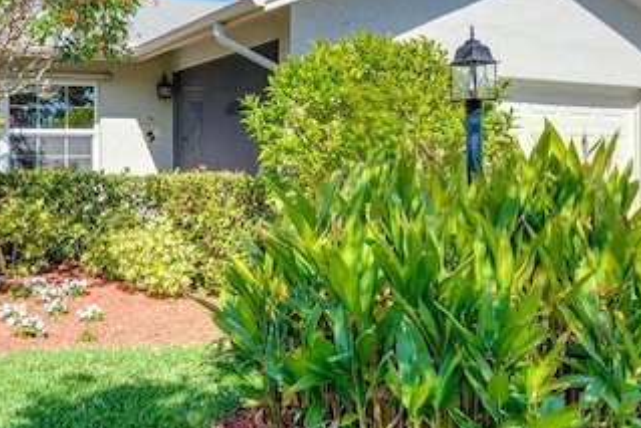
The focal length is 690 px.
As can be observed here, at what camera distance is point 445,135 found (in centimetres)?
781

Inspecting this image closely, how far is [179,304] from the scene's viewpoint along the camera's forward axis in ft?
24.2

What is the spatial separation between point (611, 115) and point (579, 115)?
0.71m

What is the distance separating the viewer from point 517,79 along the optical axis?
1060 centimetres

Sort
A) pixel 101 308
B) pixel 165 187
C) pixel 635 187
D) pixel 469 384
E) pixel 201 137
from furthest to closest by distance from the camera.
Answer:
pixel 201 137 → pixel 165 187 → pixel 101 308 → pixel 635 187 → pixel 469 384

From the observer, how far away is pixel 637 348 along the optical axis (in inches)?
131

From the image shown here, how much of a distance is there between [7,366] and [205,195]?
3386 mm

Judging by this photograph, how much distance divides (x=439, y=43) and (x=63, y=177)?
211 inches

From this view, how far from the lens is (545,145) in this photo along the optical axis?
383 centimetres

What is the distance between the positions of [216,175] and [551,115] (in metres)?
5.91

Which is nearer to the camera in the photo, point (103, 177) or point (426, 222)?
point (426, 222)

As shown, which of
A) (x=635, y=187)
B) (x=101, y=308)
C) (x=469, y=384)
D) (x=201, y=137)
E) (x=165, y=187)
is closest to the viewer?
(x=469, y=384)

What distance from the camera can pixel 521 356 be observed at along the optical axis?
3.10m

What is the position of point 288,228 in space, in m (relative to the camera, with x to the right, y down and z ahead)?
(-0.18, 0.07, 3.70)

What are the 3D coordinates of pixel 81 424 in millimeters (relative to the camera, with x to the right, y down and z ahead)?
(-1420, 1244, 4041)

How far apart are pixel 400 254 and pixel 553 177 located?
106cm

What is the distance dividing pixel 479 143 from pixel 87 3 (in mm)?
5227

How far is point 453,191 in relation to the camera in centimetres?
355

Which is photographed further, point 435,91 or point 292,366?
point 435,91

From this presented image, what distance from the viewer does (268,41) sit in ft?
30.7

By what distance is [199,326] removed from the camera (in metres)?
6.65

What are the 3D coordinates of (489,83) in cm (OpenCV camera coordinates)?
(112, -89, 478)

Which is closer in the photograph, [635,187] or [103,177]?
[635,187]
